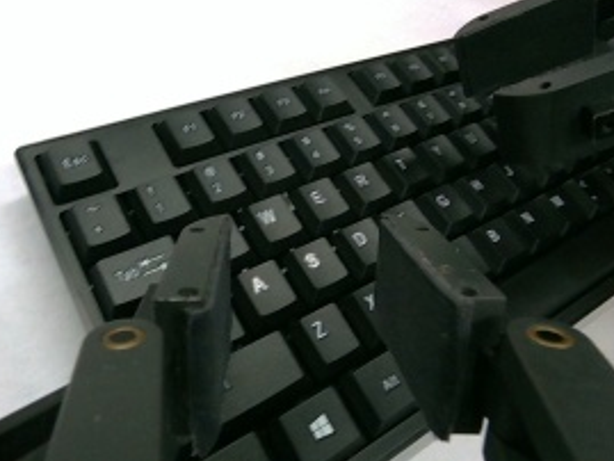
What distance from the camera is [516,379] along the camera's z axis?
0.210ft

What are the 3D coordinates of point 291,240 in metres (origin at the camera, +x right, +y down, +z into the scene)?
(-0.005, 0.003, 0.153)

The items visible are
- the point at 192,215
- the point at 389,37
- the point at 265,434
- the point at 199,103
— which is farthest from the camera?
the point at 389,37

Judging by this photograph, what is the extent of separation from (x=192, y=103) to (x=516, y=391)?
0.462 ft

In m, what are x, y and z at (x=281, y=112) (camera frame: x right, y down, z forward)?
(-0.009, -0.042, 0.175)

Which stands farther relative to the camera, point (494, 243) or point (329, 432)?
point (494, 243)

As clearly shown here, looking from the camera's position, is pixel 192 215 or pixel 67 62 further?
pixel 67 62

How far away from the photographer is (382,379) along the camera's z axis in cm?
13.8

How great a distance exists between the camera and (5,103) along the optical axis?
0.564ft

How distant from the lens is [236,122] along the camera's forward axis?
0.167 metres

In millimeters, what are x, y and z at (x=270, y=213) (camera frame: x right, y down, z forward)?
(-12, -5, 153)

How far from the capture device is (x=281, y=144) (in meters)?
0.173

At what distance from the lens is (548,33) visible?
0.178m

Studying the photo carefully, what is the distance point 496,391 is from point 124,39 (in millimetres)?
201

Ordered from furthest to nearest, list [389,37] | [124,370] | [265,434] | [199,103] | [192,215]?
1. [389,37]
2. [199,103]
3. [192,215]
4. [265,434]
5. [124,370]

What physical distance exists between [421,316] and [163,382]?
0.042 m

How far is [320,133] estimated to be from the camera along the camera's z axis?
0.176 metres

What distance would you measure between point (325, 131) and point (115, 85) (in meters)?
0.086

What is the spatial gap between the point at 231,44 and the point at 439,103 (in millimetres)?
96

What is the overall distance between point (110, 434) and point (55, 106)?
0.528 ft

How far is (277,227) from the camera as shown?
0.151 meters

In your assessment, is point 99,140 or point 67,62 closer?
point 99,140

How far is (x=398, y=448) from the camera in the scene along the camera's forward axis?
0.133m
